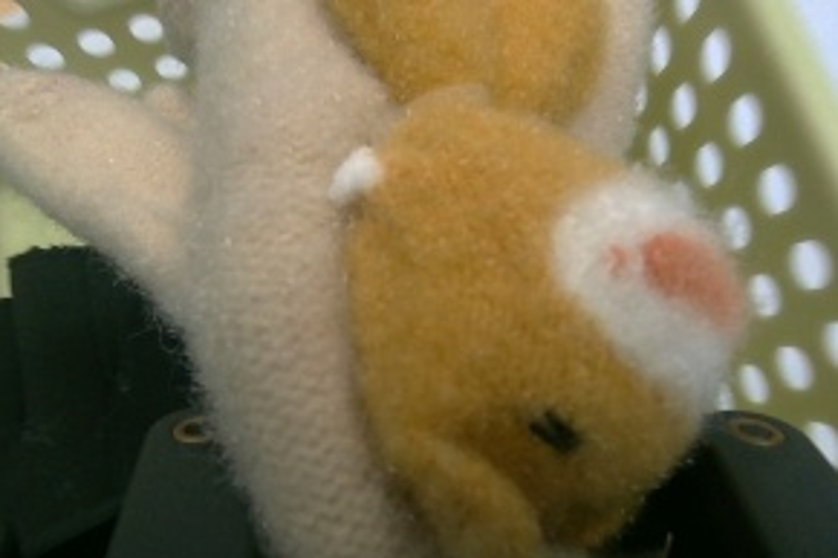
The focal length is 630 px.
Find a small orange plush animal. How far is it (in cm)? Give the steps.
Pixel: (547, 313)
Edges: (353, 318), (728, 266)
Span in pixels = sqrt((728 - 353)**2 + (318 - 266)**2) = 379 px
True span ~ 4.0 cm
Depth = focal length * true span / span in pixels = 630 * 4.0 / 379 = 6.6 cm
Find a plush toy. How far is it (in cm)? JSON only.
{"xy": [183, 177], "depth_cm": 8.1}
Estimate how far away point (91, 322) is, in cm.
15.9
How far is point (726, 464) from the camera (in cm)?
7.1
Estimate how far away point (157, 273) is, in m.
0.079
